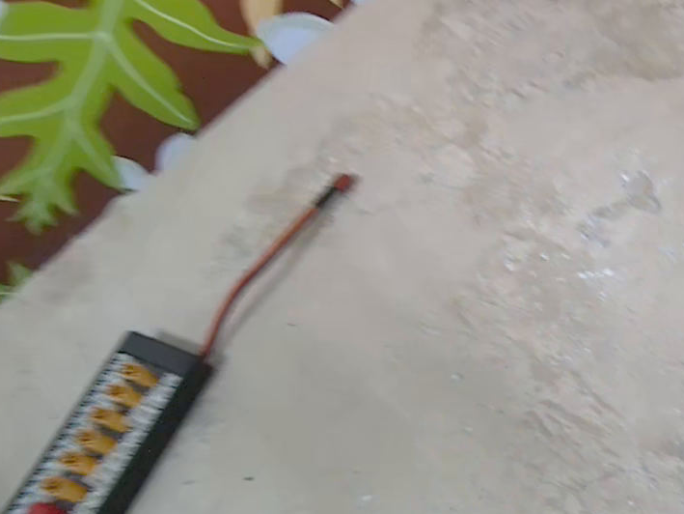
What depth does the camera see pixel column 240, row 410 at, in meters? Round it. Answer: Around 0.44 m.
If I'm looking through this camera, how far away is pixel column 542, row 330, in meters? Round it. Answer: Pixel column 542, row 330 sits about 0.36 m away.
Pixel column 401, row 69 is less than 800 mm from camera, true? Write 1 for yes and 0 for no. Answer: 1
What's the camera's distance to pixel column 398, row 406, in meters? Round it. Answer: Roughly 0.39 m from the viewpoint.
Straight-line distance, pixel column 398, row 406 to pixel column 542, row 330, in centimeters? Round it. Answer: It's about 9 cm.
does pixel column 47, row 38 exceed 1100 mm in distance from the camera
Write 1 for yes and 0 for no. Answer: 0
